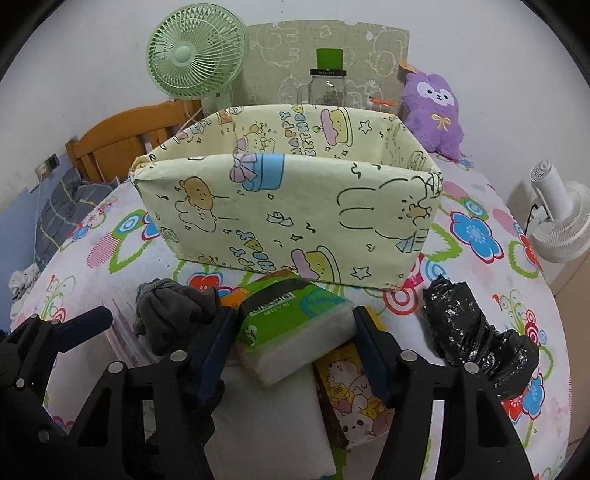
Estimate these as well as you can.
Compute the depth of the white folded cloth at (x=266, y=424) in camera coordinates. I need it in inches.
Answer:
Its depth is about 3.8 inches.
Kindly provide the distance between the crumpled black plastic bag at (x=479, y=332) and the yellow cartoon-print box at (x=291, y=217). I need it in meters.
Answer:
Somewhere around 0.139 meters.
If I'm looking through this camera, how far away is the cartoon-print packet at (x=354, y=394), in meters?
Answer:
Maybe 0.094 meters.
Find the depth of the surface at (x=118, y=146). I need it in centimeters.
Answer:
Close to 63.9 centimeters.
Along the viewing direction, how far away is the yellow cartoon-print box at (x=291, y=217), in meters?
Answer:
Maybe 0.124 meters.
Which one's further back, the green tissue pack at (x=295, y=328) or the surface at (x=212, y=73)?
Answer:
The surface at (x=212, y=73) is the more distant one.
